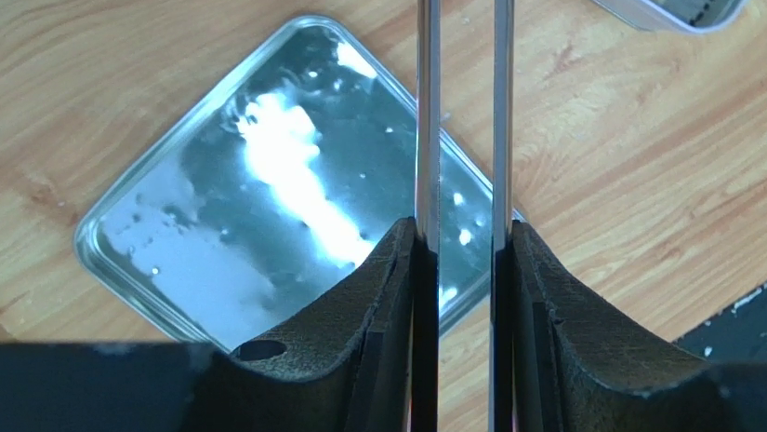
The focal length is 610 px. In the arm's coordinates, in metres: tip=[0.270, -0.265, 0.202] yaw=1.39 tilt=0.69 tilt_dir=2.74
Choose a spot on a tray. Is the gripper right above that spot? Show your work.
Tray: pixel (242, 217)
Going straight down, the gripper lands at: (406, 123)
Error right in the image ≈ -0.090 m
Error up in the image ≈ -0.050 m
Image right, in the arm's axes = (cos(yaw), sin(yaw)) = (cos(1.39), sin(1.39)) = (0.180, 0.984)
Image up, in the arm's axes = (-sin(yaw), cos(yaw)) = (-0.984, 0.180)
Move = error right × image right + error up × image up = -0.090 × (0.180, 0.984) + (-0.050) × (-0.984, 0.180) = (0.033, -0.098) m
Goal = tip + move = (0.270, -0.265) + (0.033, -0.098) = (0.303, -0.363) m
Distance to move = √(0.033² + (-0.098)²) = 0.103 m
Lined up (within 0.02 m)? 0.103 ≥ 0.02, so no
